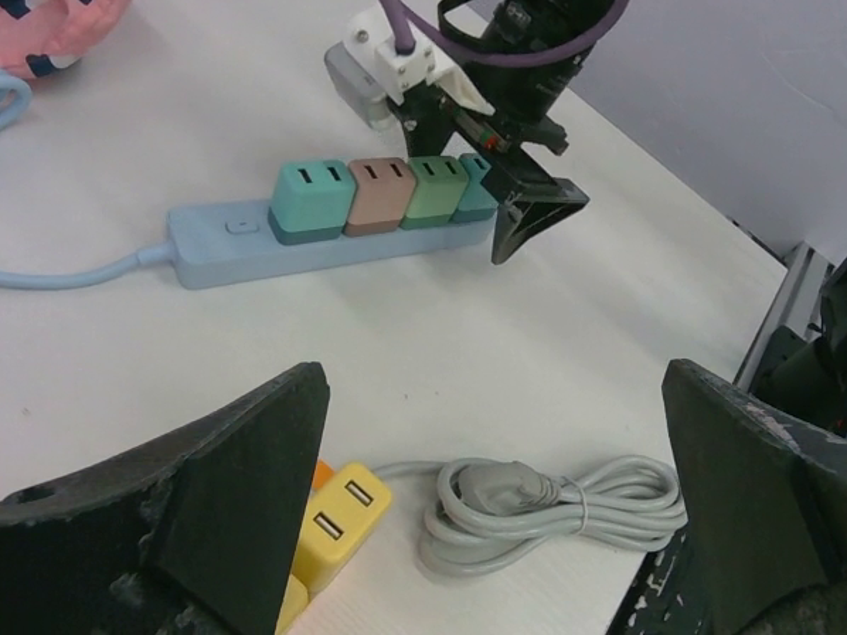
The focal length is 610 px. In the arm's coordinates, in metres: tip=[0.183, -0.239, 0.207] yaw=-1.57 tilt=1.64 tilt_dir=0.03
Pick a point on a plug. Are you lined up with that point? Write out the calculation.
Plug: at (349, 503)
Going straight down, the gripper lands at: (328, 610)
Offset right in the picture ≈ -0.011 m, ignoring height (the point only appears right of the landing spot because of the viewpoint)
Offset up in the picture ≈ 0.018 m
Picture right, in the arm's axes = (cos(yaw), sin(yaw)) = (cos(-1.57), sin(-1.57)) = (0.001, -1.000)
Picture up, in the arm's axes = (-sin(yaw), cos(yaw)) = (1.000, 0.001)
Move = offset right × picture right + offset up × picture up = -0.011 × (0.001, -1.000) + 0.018 × (1.000, 0.001) = (0.018, 0.011) m
New position = tip + move = (0.183, -0.239) + (0.018, 0.011) = (0.201, -0.228) m
Length of the move = √(0.018² + 0.011²) = 0.021 m
Lined up (within 0.02 m)? 0.021 ≥ 0.02, so no
